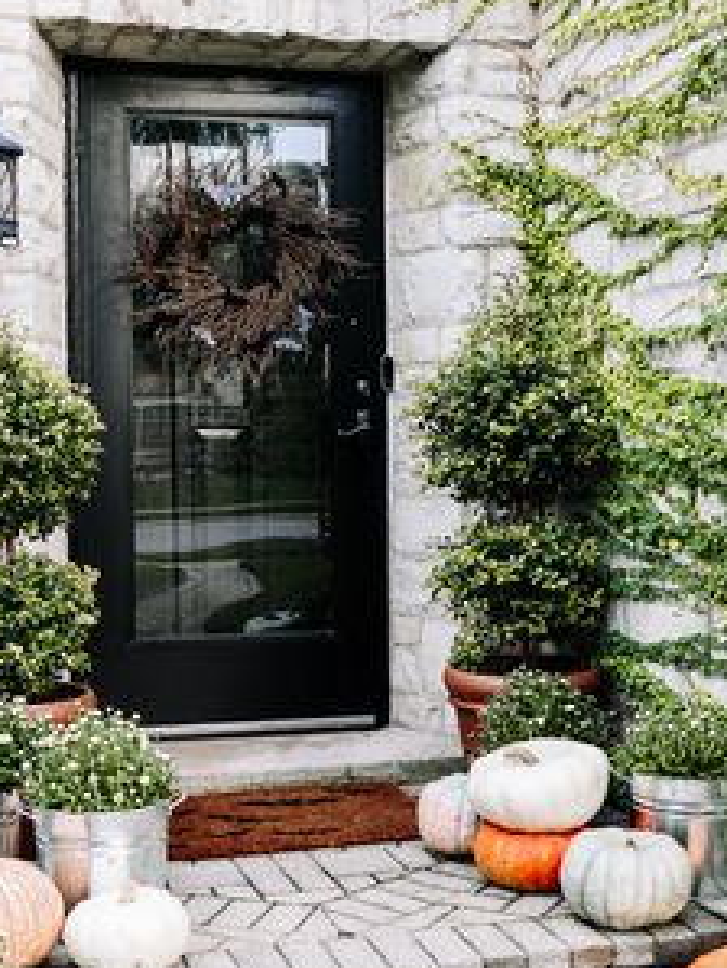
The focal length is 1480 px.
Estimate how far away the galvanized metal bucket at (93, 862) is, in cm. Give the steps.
Opposite edges: (36, 850), (169, 850)
Actual size ≈ 31.8 cm
Size in pixels = 169 - 36 = 133 px
Distance from the camera = focal length · actual size / size in pixels = 1480 · 31.8 / 133 = 353.9 cm
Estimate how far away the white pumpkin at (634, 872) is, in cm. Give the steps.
Opposite edges: (559, 879), (694, 879)
Actual size ≈ 32.2 cm
Size in pixels = 694 - 559 = 135 px
Distance from the camera = focal length · actual size / size in pixels = 1480 · 32.2 / 135 = 353.0 cm
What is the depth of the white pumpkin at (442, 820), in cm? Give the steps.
Opposite edges: (445, 775), (445, 857)
Actual size ≈ 22.7 cm
Size in pixels = 857 - 775 = 82 px
Distance from the camera = focal length · actual size / size in pixels = 1480 · 22.7 / 82 = 409.7 cm
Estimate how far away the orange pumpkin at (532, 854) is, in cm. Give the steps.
Opposite edges: (471, 850), (564, 859)
Actual size ≈ 24.1 cm
Size in pixels = √((564 - 471)² + (859 - 850)²) = 93 px
Distance from the camera = focal length · actual size / size in pixels = 1480 · 24.1 / 93 = 383.5 cm
